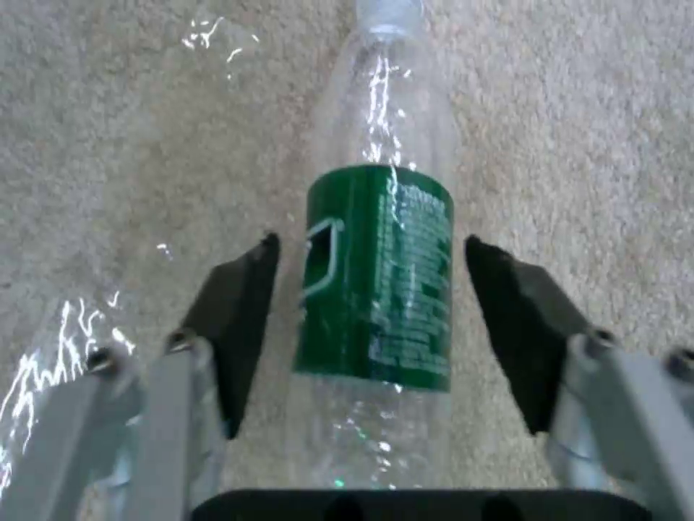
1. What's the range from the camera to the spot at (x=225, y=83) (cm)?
17.8 cm
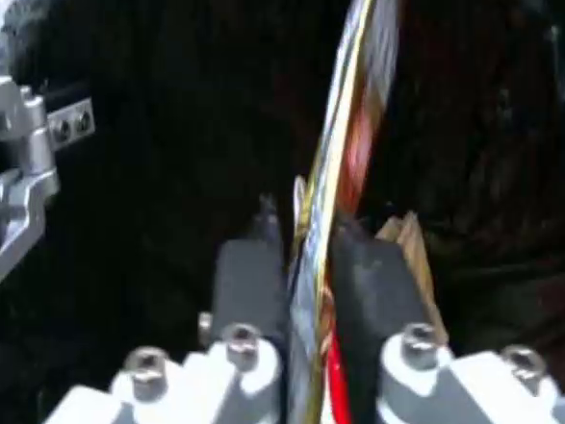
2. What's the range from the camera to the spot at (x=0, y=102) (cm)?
13.3 cm
